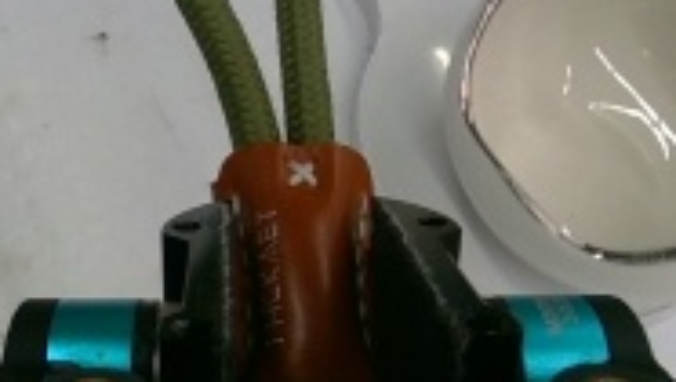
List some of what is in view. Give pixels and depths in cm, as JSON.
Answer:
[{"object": "bowl", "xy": [666, 92], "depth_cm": 33.4}, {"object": "brown leather key strap", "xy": [292, 296], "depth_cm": 9.5}]

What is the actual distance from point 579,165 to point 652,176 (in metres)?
0.030

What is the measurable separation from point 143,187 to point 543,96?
168 mm

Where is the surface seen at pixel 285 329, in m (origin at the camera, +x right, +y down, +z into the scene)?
(-0.006, 0.017, 0.094)

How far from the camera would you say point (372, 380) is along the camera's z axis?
0.322 ft

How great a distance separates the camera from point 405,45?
1.178 ft

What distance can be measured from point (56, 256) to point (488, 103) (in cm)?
17.8

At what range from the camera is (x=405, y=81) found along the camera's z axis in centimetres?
34.9

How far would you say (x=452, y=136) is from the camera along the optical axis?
294 millimetres

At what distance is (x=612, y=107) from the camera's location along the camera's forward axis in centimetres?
34.9

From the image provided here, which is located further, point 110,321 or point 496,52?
point 496,52

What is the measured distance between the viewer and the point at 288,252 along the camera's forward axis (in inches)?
3.78

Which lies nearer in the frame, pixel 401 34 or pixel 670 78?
pixel 670 78

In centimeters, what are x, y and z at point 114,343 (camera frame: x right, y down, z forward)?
(-2.2, 1.5, 7.5)

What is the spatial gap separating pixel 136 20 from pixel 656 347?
0.259 metres

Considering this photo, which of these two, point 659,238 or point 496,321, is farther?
point 659,238

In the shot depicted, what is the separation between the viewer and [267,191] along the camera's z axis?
98mm

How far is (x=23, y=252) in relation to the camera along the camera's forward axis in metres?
0.291
